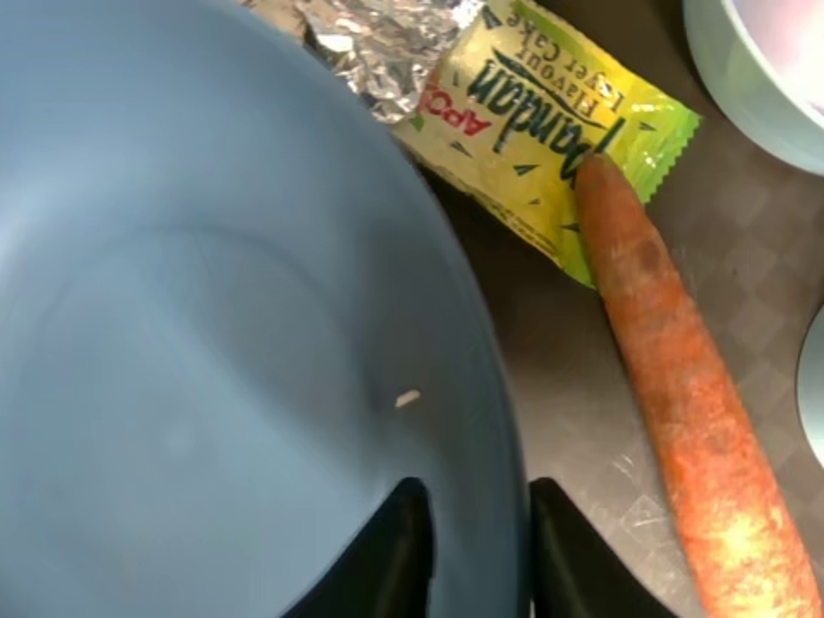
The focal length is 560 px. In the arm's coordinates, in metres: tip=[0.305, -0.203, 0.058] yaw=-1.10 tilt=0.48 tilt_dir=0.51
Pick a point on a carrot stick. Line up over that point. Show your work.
Carrot stick: pixel (735, 526)
Where the gripper would land: (472, 432)
Error right in the picture ~ 0.063 m
Error up in the picture ~ -0.015 m
Picture right, in the arm's axes = (cos(yaw), sin(yaw)) = (cos(-1.10), sin(-1.10)) = (0.454, -0.891)
Picture up, in the arm's axes = (-sin(yaw), cos(yaw)) = (0.891, 0.454)
Move = error right * picture right + error up * picture up = 0.063 * (0.454, -0.891) + (-0.015) * (0.891, 0.454) = (0.015, -0.063) m
New position = tip + move = (0.305, -0.203) + (0.015, -0.063) = (0.320, -0.266) m
Distance to move = sqrt(0.015**2 + (-0.063)**2) = 0.065 m
Lined up already (within 0.02 m)? 0.065 >= 0.02, so no
